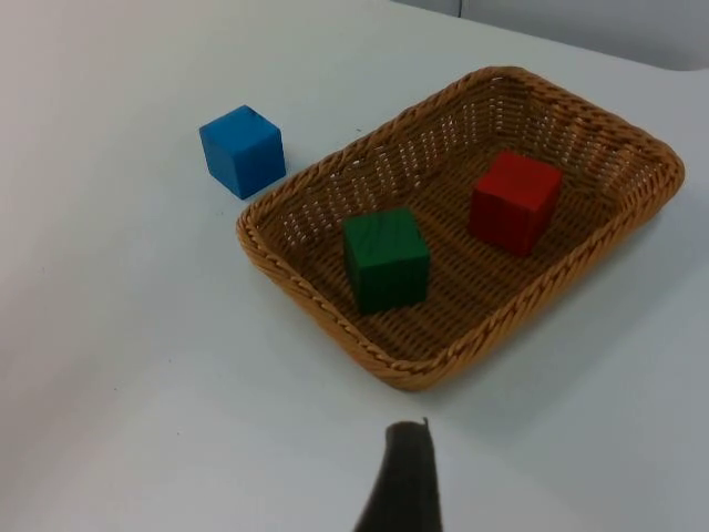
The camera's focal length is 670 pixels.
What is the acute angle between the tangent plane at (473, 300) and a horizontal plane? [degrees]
approx. 1 degree
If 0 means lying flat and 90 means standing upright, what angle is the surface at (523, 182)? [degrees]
approx. 1 degree
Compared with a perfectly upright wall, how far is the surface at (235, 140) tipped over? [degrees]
approx. 89 degrees
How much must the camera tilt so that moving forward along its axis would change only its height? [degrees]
approx. 42 degrees
